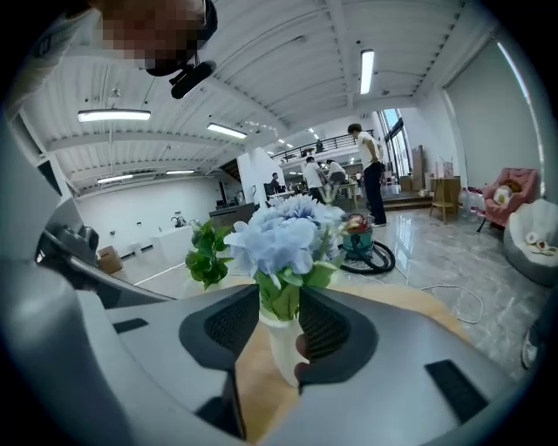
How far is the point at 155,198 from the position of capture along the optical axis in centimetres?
404.5

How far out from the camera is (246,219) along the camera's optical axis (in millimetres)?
2159

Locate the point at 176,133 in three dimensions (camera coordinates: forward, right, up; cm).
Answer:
(240.7, -249.0, 215.9)

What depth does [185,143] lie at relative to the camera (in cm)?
290.9

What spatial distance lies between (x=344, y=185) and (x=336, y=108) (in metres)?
2.167

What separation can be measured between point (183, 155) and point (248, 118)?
2688mm

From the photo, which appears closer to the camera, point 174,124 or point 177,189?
point 174,124

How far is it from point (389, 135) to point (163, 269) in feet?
29.248

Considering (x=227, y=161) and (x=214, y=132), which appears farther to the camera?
(x=227, y=161)

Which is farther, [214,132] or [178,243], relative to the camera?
[214,132]

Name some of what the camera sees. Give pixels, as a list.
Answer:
- flowers (284, 230)

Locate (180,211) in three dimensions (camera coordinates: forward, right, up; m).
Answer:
(4.919, -4.160, 0.428)

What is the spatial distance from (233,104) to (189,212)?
4.780 metres

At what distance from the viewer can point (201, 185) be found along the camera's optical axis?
5.640m

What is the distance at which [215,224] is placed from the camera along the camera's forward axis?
2.364 m

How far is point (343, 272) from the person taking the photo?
1108 mm

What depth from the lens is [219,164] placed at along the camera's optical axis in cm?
490.4

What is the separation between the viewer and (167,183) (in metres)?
4.391
